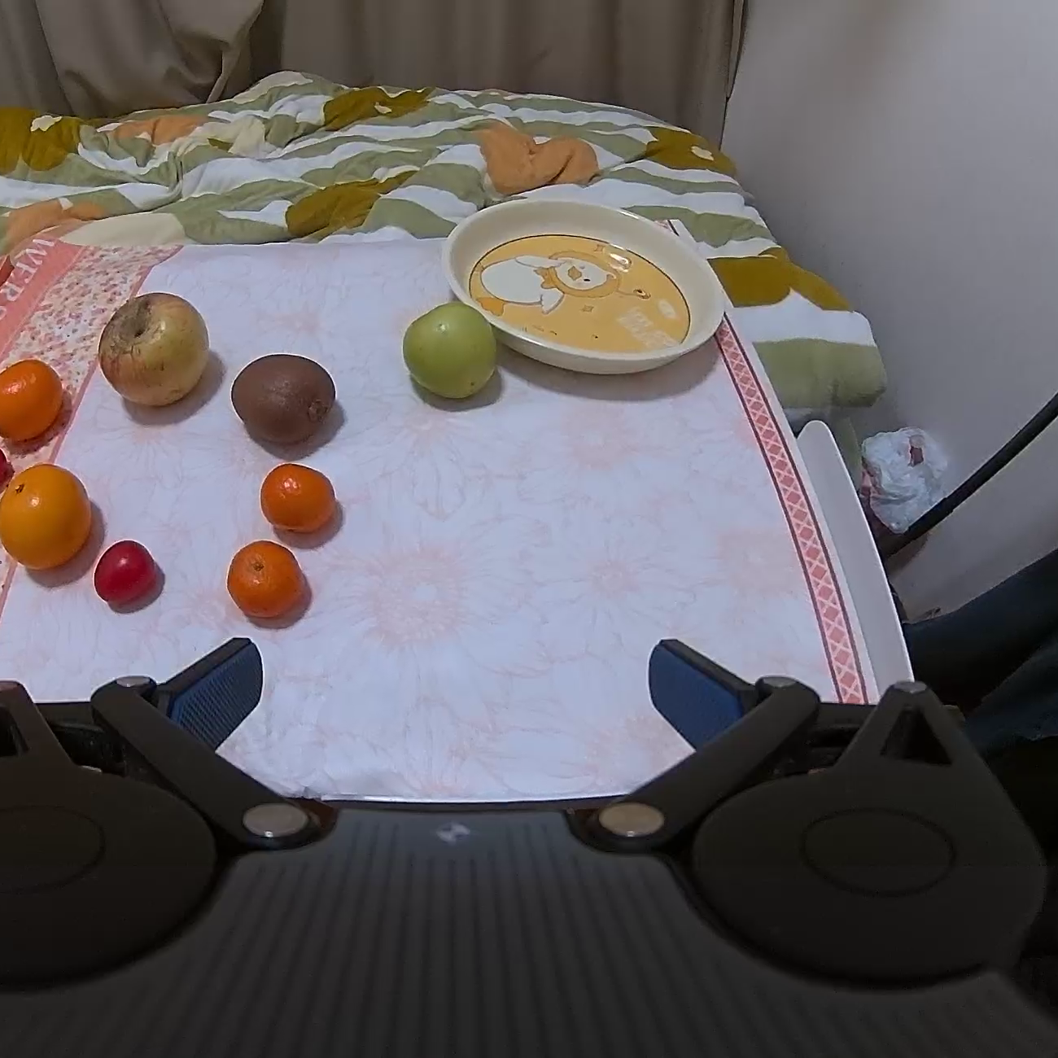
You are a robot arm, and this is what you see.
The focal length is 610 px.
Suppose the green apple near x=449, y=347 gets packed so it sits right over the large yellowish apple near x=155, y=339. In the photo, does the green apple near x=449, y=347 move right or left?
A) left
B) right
A

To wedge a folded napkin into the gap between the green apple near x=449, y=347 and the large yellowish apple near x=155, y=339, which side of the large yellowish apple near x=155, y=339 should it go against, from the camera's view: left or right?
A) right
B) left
A

